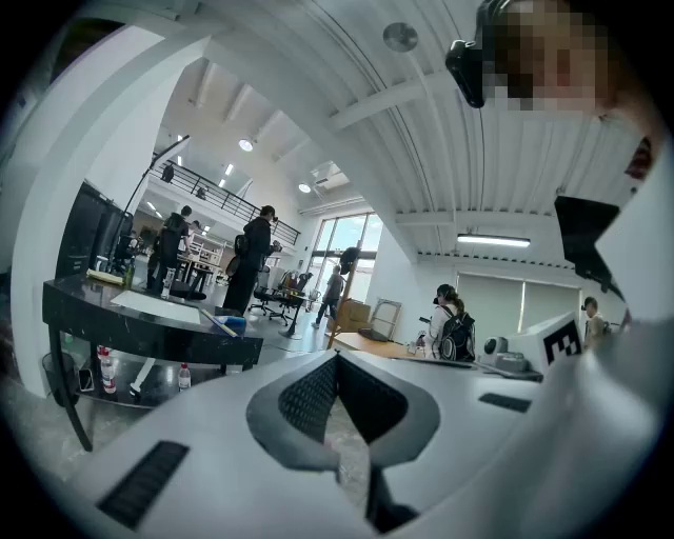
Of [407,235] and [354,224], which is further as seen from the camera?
[354,224]

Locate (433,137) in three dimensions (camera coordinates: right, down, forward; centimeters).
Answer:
(99.9, -137.5, 119.7)

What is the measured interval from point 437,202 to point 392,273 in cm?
266.1

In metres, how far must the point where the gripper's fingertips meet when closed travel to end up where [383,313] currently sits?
4.474

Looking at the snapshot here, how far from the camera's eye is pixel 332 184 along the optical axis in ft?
19.222

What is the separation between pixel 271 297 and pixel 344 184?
16.538 feet

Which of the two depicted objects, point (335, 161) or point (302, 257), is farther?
point (302, 257)

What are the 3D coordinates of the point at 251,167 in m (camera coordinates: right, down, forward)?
(-3.547, -4.293, 5.493)

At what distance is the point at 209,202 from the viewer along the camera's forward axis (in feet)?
14.861

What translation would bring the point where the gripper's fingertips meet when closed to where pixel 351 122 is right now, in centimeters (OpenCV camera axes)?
(13.3, -145.0, 106.3)

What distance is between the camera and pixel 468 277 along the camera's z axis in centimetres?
343.4

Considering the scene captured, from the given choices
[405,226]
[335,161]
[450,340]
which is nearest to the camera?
[450,340]

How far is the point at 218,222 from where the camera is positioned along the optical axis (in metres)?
5.233

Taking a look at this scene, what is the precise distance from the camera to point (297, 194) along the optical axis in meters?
7.170

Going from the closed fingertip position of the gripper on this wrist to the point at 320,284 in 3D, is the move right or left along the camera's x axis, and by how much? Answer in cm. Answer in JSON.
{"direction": "left", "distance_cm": 64.3}

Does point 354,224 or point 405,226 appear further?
point 354,224

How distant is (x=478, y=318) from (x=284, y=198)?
8.350 m

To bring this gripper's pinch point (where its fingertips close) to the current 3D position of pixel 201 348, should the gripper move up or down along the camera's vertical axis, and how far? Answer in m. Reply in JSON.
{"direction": "down", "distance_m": 0.287}

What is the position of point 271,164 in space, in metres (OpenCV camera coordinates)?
(-2.802, -4.572, 5.833)

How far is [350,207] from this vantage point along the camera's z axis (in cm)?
599.8

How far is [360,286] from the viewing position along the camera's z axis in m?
5.360

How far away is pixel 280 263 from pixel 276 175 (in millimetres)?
4144

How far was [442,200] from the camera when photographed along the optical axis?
203.7 cm

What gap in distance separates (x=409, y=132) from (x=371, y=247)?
431.4cm

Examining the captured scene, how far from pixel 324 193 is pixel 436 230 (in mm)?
5257

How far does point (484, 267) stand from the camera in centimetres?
312.0

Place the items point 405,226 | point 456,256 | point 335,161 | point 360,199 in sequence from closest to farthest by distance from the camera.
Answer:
point 335,161
point 405,226
point 456,256
point 360,199
